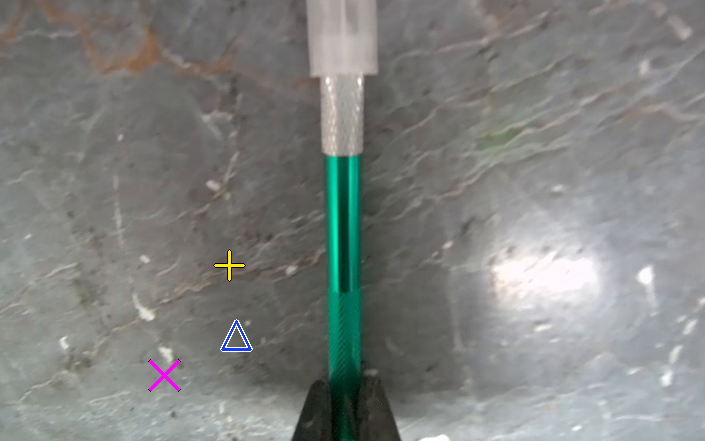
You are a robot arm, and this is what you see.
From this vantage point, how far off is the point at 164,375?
103 millimetres.
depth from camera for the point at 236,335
96 millimetres.
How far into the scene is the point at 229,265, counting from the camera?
89 millimetres.
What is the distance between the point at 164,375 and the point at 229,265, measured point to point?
40 millimetres.
